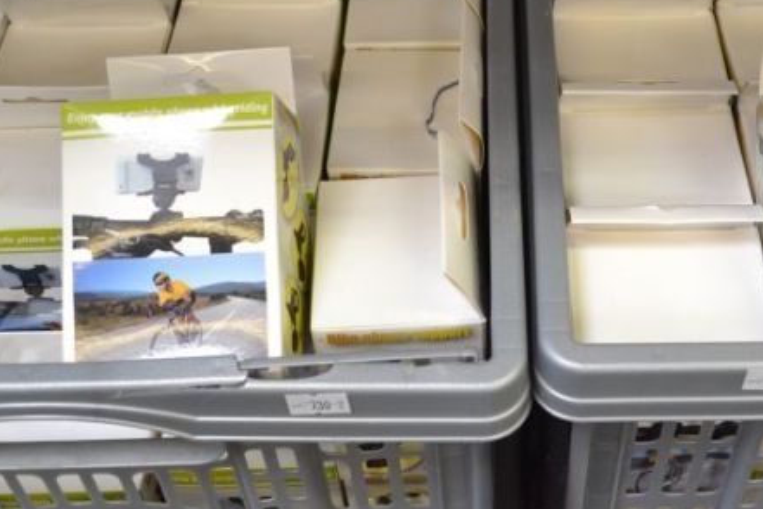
**Question:** If I drew a straight line from the open box flap at (205, 75) to the white cardboard box at (4, 219), how long would it be (meters)? Return JSON.
**Answer:** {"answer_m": 0.108}

**Question:** How long is the open box flap at (205, 75) physically (meters)? Return JSON.
**Answer:** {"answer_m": 0.082}

